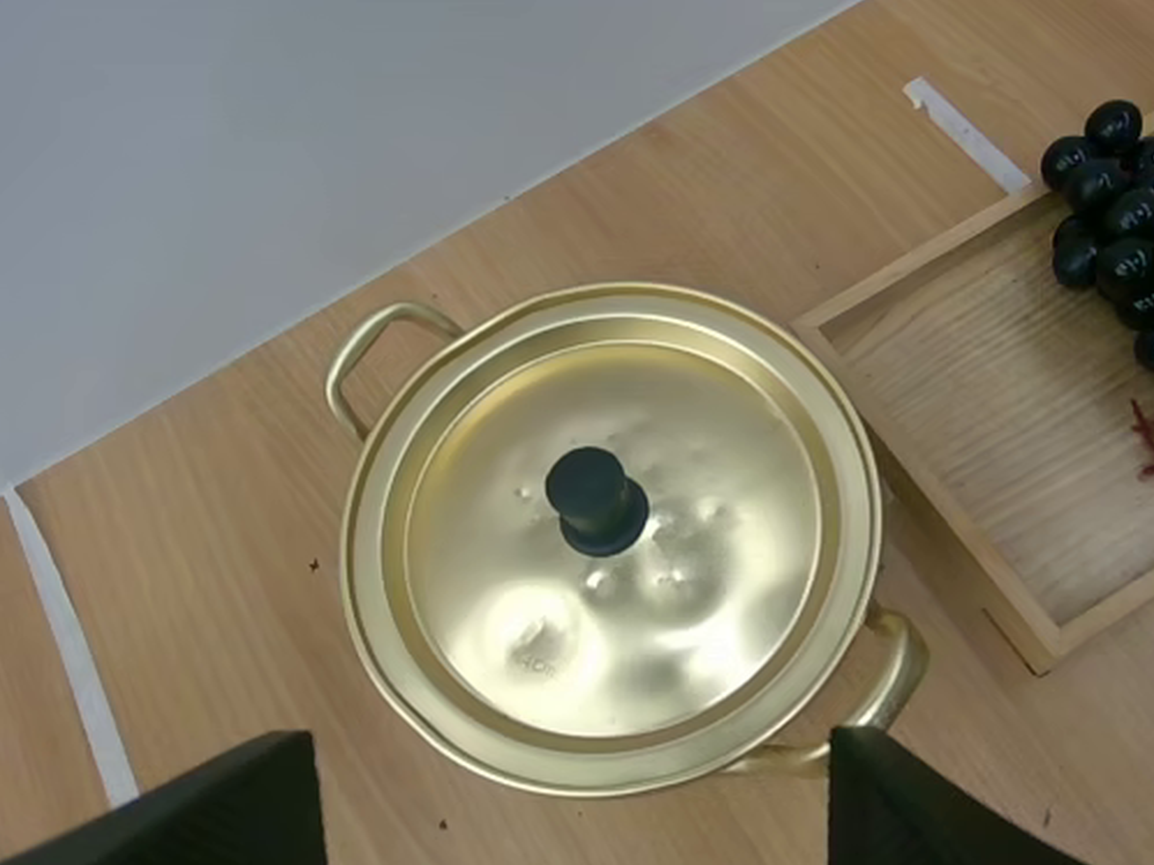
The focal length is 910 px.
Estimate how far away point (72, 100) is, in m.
0.294
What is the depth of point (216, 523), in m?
0.388
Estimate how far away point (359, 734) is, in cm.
34.6
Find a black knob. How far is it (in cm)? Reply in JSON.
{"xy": [597, 503], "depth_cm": 25.6}
